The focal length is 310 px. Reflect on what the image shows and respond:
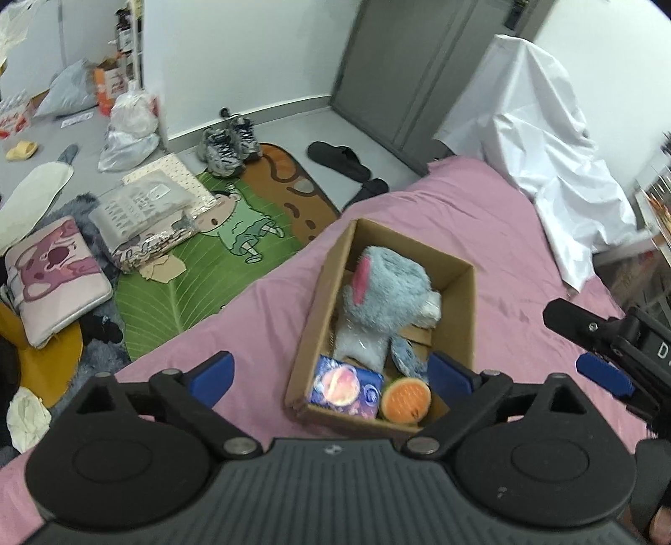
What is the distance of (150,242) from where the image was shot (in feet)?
2.54

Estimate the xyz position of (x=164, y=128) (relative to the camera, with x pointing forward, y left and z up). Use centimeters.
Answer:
(95.2, 62.9, 57.3)

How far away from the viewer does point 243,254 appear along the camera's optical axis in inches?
35.12

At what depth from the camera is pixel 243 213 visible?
0.97 metres

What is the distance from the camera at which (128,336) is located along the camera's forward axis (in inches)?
26.26

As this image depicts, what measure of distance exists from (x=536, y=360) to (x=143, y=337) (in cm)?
84.2

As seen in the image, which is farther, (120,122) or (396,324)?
(120,122)

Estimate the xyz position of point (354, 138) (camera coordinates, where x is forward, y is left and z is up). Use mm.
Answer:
(1391, -107, 682)

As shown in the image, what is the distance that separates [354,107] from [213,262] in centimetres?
109.3

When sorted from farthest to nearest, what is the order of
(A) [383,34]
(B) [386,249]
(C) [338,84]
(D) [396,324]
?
(C) [338,84] > (A) [383,34] > (B) [386,249] > (D) [396,324]

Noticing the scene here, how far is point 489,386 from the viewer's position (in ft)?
0.28

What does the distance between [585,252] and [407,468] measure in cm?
85.5

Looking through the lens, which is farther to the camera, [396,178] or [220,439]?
[396,178]

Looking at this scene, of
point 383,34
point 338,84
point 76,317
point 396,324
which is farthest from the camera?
point 338,84

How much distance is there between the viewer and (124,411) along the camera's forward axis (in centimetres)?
6.4

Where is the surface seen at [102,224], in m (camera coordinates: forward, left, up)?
(0.758, 0.700, 0.170)

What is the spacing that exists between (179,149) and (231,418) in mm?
1117

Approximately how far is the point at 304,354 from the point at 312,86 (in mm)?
1444

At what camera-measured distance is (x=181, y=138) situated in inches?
39.96

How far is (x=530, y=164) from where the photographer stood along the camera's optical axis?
644 millimetres

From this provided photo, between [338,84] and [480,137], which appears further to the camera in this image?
[338,84]

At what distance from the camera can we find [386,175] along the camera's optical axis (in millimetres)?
1289

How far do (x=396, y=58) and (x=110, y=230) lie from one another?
1297mm
